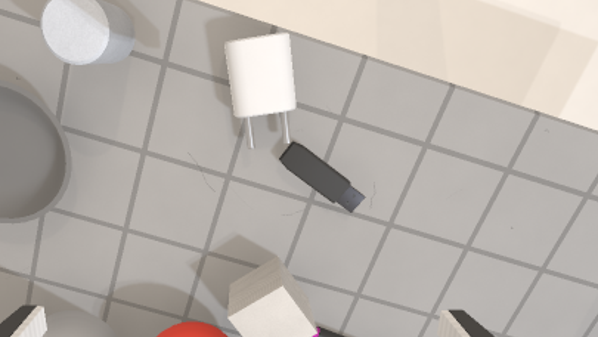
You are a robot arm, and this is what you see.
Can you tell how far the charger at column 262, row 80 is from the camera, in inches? Approximately 8.1 inches
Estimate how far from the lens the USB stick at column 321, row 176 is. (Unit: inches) Approximately 9.2 inches
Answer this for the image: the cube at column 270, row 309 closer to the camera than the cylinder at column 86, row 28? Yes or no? No
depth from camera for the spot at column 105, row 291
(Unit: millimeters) Approximately 244 millimeters
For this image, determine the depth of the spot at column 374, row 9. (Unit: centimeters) Approximately 85.5 centimeters
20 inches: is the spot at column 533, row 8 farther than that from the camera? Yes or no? Yes
